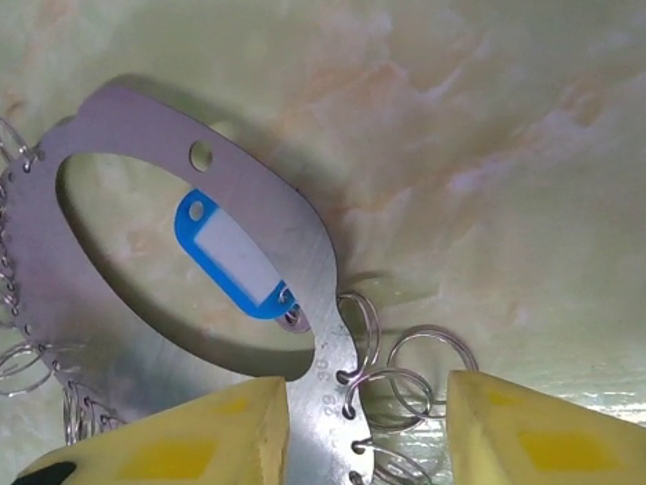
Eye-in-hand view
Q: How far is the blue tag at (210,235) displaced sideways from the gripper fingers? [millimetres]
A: 46 millimetres to the left, roughly.
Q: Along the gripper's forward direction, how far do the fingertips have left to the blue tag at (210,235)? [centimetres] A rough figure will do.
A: About 7 centimetres.
